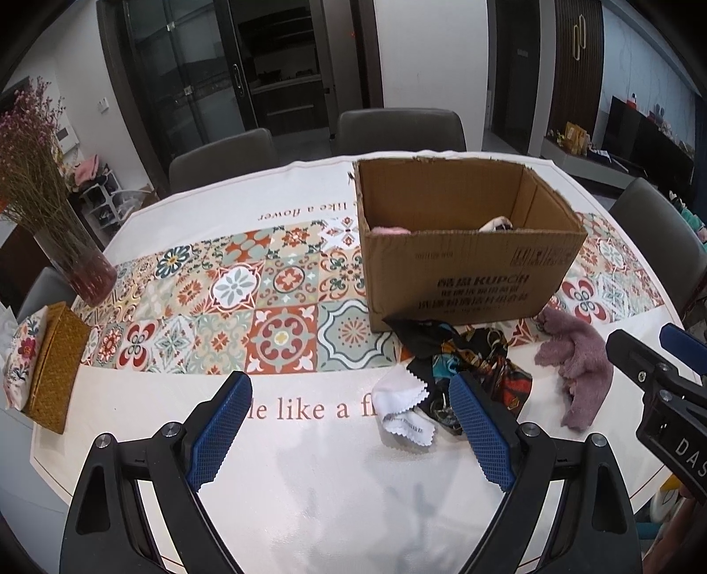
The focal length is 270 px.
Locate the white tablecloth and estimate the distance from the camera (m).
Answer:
(331, 486), 0.226 m

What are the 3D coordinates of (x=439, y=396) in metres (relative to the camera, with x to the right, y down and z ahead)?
(0.088, 0.095, 0.248)

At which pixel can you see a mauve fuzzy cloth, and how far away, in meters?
(575, 371), 0.220 meters

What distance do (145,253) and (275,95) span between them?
3.174 metres

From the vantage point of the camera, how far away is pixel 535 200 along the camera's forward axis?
0.912 ft

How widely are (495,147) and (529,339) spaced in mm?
3161

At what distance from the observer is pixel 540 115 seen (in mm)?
1725

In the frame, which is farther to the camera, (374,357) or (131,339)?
(131,339)

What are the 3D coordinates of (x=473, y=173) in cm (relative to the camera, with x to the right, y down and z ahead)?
(16.0, -16.4, 29.9)

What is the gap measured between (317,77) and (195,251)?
3111mm

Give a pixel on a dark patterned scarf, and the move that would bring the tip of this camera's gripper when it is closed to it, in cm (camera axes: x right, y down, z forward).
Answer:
(481, 366), offset (13.4, 3.2, 11.8)

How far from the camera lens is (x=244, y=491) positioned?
0.733 ft

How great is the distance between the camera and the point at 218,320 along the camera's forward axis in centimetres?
37.1

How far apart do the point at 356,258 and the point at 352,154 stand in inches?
17.75

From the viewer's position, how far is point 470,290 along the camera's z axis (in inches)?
10.22

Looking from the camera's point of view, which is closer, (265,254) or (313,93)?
(265,254)

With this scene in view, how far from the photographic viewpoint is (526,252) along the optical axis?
21.3 centimetres

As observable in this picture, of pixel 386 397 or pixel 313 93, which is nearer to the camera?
pixel 386 397

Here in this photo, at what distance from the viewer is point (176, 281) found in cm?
44.0

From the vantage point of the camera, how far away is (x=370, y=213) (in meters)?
0.353

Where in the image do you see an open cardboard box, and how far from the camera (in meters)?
(469,269), 0.234 meters

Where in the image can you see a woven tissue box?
(53, 366)
